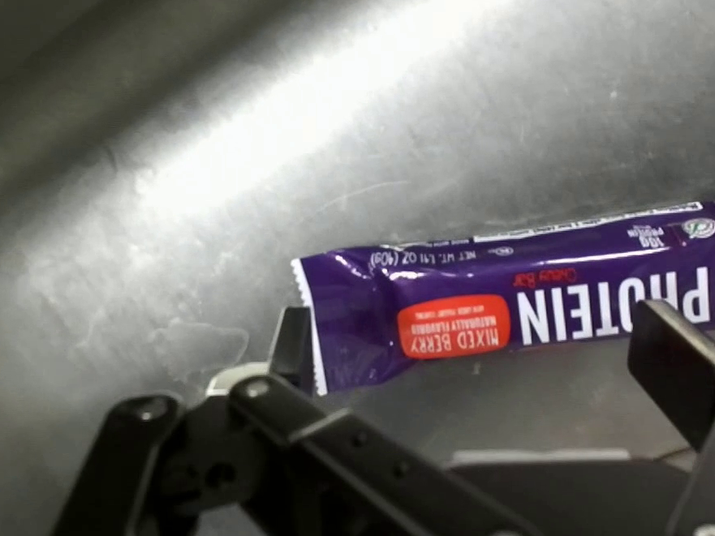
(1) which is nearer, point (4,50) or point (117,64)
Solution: point (4,50)
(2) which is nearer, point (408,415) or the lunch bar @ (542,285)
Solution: lunch bar @ (542,285)
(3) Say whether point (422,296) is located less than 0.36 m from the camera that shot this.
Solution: yes
